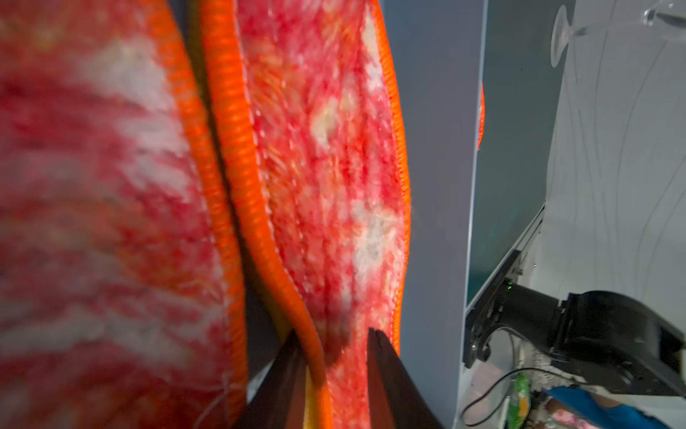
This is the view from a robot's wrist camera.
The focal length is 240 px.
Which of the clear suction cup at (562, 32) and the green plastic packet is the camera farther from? the green plastic packet
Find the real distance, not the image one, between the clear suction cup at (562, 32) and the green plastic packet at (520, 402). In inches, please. 31.0 inches
